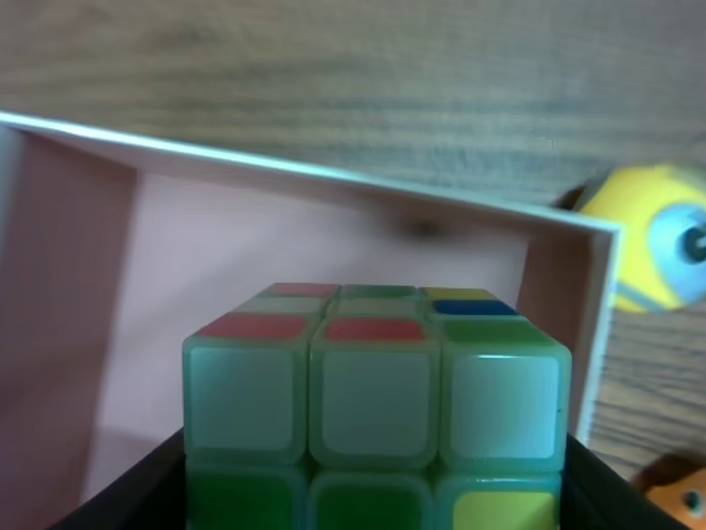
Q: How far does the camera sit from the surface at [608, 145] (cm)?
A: 21
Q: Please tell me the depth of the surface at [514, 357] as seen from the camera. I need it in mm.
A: 66
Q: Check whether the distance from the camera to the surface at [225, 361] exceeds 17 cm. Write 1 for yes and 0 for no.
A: 0
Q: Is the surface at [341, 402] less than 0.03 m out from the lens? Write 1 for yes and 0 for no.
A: 0
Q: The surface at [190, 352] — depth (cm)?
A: 7
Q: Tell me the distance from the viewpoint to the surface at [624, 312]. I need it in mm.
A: 213
